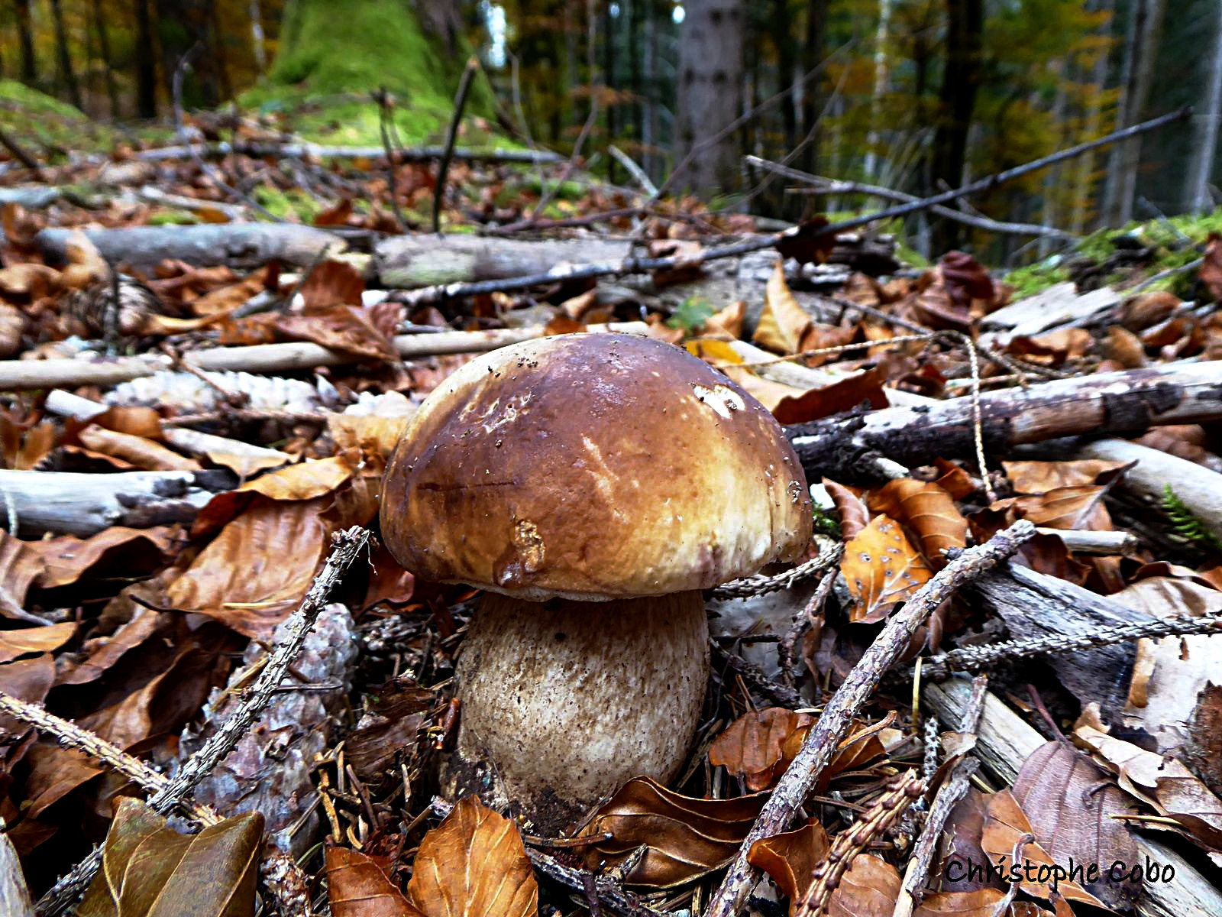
How far does the camera sit from point [52, 772] in inches? Answer in JSON.
Answer:
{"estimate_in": 7.2}
From where this photo was taken, how far away is the curled dry leaf at [669, 833] in inches? Answer in JSON.
Answer:
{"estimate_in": 7.3}
Camera distance of the mushroom base in inches? Answer in JSON.
Answer:
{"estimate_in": 7.7}
How far does the camera sit from point [179, 555] in inches? Answer in JSON.
Answer:
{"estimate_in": 9.7}
From where this photo was taken, how far away is point [41, 455] in inches? Answer in JSON.
Answer:
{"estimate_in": 10.9}
Quick one: depth of point [653, 396] in inches? Answer in JSON.
Answer:
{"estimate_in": 7.2}
